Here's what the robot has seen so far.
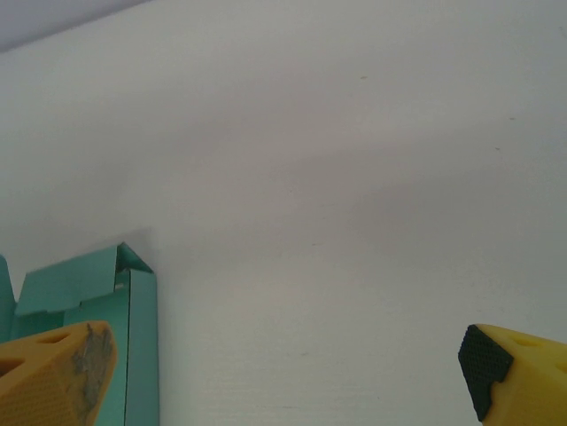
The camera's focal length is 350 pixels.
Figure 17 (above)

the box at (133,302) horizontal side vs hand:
Left.
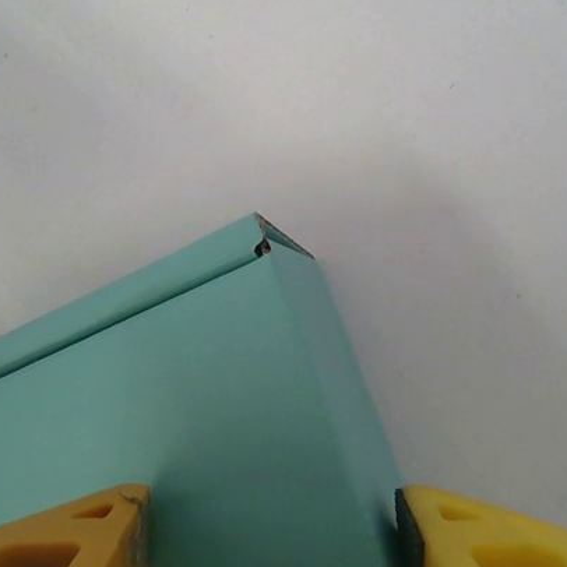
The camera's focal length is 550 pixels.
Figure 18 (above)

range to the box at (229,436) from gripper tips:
1.7 cm.
